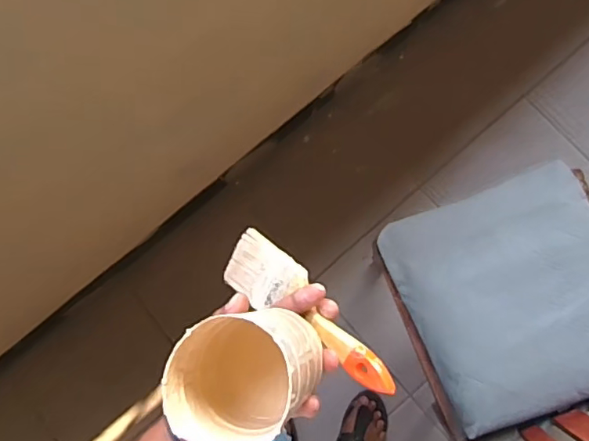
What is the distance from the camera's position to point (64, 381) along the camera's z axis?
1554 millimetres

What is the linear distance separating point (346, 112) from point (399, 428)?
2.890ft

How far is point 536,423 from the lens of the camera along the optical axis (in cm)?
93.4

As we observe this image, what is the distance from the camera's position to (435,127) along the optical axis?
1.498 metres

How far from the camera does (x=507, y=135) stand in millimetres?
1502

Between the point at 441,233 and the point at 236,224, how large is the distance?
69.0cm

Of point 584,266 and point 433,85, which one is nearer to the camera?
point 584,266

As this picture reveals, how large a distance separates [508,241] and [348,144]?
0.674 metres

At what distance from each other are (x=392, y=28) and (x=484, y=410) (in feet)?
3.301

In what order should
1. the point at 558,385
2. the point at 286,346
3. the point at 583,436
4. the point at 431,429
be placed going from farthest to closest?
the point at 431,429
the point at 558,385
the point at 583,436
the point at 286,346

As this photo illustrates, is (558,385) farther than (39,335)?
No

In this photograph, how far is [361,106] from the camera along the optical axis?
5.096 feet

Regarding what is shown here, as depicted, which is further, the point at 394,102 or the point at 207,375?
the point at 394,102

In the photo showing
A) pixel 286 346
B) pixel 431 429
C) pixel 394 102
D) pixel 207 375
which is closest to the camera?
pixel 286 346

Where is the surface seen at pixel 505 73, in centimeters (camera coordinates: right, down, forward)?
(60.8, -42.6, 150.5)

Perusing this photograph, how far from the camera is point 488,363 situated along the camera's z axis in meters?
0.937

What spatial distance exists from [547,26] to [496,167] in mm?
440

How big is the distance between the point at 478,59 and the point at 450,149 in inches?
10.96

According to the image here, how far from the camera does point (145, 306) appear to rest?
1.564 m

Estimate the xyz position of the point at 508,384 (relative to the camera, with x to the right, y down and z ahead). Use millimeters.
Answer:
(382, 292, 932)

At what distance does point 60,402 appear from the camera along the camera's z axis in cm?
154.4

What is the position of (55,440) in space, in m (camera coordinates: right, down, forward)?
(-0.638, 0.592, 1.517)

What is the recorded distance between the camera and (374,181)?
151.6 centimetres
